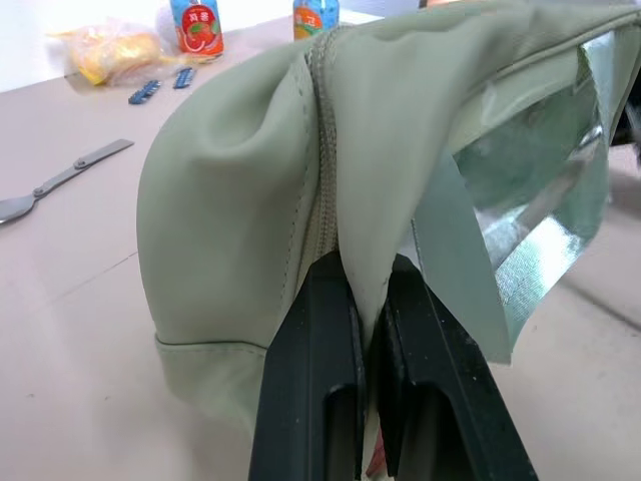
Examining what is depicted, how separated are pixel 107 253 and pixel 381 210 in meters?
0.251

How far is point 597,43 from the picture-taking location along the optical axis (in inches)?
5.28

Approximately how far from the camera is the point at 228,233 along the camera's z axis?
0.315ft

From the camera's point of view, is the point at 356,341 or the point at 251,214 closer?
the point at 356,341

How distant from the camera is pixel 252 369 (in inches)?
4.90

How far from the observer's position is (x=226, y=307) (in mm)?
110

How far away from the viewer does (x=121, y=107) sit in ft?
1.453

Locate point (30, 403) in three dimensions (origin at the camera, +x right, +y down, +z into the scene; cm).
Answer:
(-14.0, 7.9, 18.8)

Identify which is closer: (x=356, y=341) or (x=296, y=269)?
(x=356, y=341)

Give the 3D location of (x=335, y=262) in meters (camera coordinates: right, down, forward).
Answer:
(0.003, 0.005, 0.086)

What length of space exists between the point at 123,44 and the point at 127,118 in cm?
11.7

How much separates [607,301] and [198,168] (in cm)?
25.8

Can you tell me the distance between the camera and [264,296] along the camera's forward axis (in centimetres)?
10.9

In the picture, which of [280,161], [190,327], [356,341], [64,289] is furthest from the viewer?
[64,289]

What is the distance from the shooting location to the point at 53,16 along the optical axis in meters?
0.497

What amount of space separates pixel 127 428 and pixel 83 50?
463mm

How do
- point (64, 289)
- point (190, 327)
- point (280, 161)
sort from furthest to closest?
point (64, 289), point (190, 327), point (280, 161)

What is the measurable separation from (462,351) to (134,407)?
180 millimetres

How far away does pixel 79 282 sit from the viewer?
247 mm

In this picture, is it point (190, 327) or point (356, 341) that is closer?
point (356, 341)

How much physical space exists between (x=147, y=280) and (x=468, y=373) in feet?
0.280

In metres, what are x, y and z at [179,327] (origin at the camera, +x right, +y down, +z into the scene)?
(-0.041, 0.025, 0.114)

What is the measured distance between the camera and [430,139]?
0.072 metres
